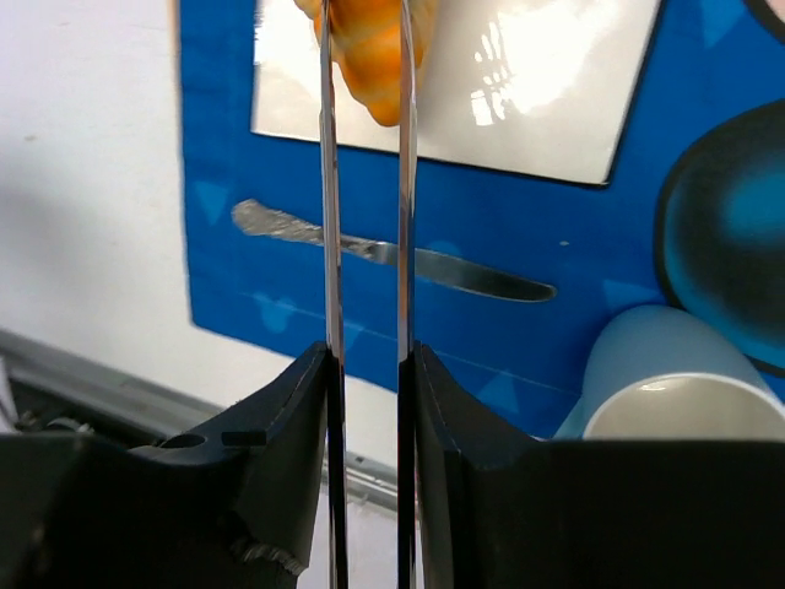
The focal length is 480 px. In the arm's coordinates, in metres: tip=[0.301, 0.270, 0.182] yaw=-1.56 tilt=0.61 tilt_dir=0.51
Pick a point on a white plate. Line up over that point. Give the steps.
White plate: pixel (530, 85)
Spot straight below the gripper: (470, 237)
Gap right in the image ≈ 0.029 m
Gap up in the image ≈ 0.087 m
Image right, in the arm's axes = (cos(yaw), sin(yaw)) = (cos(-1.56), sin(-1.56)) = (0.011, -1.000)
Image up, in the arm's axes = (-sin(yaw), cos(yaw)) = (1.000, 0.011)
Move = gap right * image right + gap up * image up = 0.029 * (0.011, -1.000) + 0.087 * (1.000, 0.011) = (0.087, -0.028) m
New position = tip + move = (0.301, 0.270) + (0.087, -0.028) = (0.388, 0.242) m
Distance to move = sqrt(0.087^2 + (-0.028)^2) = 0.091 m
Already lined up (within 0.02 m)? 0.091 >= 0.02, so no
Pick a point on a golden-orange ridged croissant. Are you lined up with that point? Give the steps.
Golden-orange ridged croissant: pixel (366, 25)
Spot straight below the gripper: (470, 237)
Gap right in the image ≈ -0.035 m
Gap up in the image ≈ 0.106 m
Image right, in the arm's axes = (cos(yaw), sin(yaw)) = (cos(-1.56), sin(-1.56)) = (0.011, -1.000)
Image up, in the arm's axes = (-sin(yaw), cos(yaw)) = (1.000, 0.011)
Move = gap right * image right + gap up * image up = -0.035 * (0.011, -1.000) + 0.106 * (1.000, 0.011) = (0.106, 0.036) m
New position = tip + move = (0.301, 0.270) + (0.106, 0.036) = (0.407, 0.306) m
Distance to move = sqrt(0.106^2 + 0.036^2) = 0.112 m
Lined up (within 0.02 m)? 0.112 >= 0.02, so no
